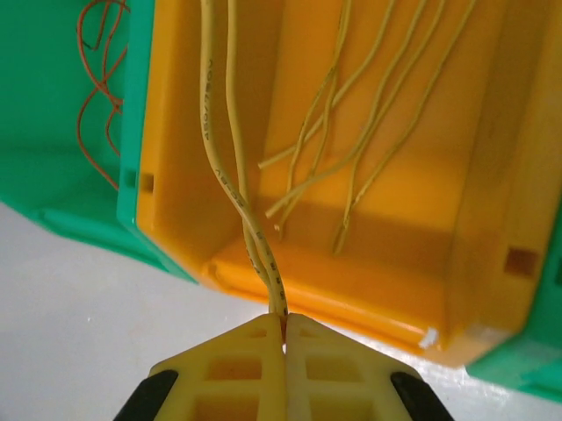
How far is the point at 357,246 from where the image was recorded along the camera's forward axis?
0.562ft

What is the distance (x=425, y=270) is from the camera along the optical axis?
159 millimetres

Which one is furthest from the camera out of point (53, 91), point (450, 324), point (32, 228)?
point (32, 228)

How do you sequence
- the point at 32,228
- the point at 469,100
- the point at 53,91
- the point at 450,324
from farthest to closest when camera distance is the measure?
the point at 32,228 > the point at 53,91 > the point at 469,100 > the point at 450,324

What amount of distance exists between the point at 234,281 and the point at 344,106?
9.8 centimetres

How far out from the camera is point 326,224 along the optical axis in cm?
17.7

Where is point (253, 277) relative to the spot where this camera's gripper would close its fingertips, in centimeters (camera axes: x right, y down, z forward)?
(-1.2, -0.5, 5.3)

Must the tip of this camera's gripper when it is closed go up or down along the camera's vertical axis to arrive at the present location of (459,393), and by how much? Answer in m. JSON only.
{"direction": "down", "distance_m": 0.055}

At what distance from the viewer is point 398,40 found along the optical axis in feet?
0.507

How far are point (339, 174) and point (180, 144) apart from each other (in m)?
0.081

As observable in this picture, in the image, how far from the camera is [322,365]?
72 mm

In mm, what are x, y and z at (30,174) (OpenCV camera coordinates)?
(-141, -20, 193)

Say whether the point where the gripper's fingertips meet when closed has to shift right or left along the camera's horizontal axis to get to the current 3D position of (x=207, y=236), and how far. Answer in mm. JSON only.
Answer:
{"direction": "left", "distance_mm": 33}

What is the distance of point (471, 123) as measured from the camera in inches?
5.80

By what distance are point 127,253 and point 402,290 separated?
14.6cm

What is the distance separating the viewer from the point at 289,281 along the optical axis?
143mm

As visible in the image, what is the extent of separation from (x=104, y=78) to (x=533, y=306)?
0.797 feet

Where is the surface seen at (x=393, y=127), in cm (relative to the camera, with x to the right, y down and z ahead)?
(5.3, -3.8, 16.0)

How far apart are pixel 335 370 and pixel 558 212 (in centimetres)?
6.2

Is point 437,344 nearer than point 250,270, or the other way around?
point 437,344

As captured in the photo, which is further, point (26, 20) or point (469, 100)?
point (26, 20)

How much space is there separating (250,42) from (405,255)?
0.395 ft

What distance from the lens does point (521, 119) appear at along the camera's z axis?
8.5 centimetres

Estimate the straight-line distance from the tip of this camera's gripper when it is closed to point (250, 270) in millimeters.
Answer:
57

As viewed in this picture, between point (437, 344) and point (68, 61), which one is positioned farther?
point (68, 61)

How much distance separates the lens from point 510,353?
0.314 feet

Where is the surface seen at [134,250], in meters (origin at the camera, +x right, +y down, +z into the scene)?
(-0.080, 0.022, 0.189)
